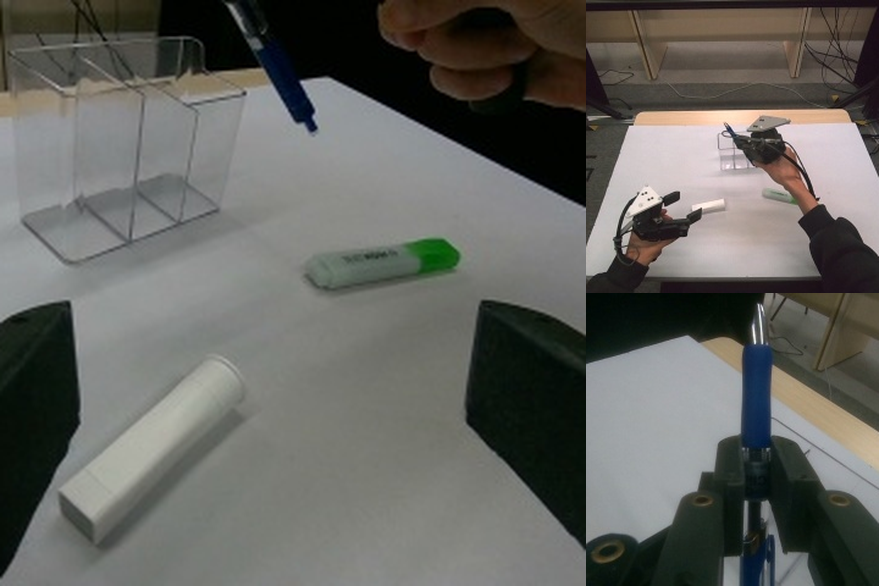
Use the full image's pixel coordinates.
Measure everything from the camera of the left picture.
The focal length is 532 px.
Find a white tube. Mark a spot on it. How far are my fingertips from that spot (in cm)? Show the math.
Where the fingertips would meet: at (276, 328), depth ≈ 11.4 cm
White tube: at (154, 445), depth ≈ 20.4 cm
Ahead = object depth - fingertip depth = 20.4 - 11.4 = 9.0 cm
Right of the fingertips ≈ -3.9 cm
Down from the fingertips ≈ 5.1 cm
Straight-line distance = sqrt(ahead^2 + right^2 + down^2) = sqrt(9.0^2 + (-3.9)^2 + 5.1^2) = 11.1 cm
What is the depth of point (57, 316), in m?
0.09
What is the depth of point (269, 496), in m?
0.22
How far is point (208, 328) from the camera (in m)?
0.29
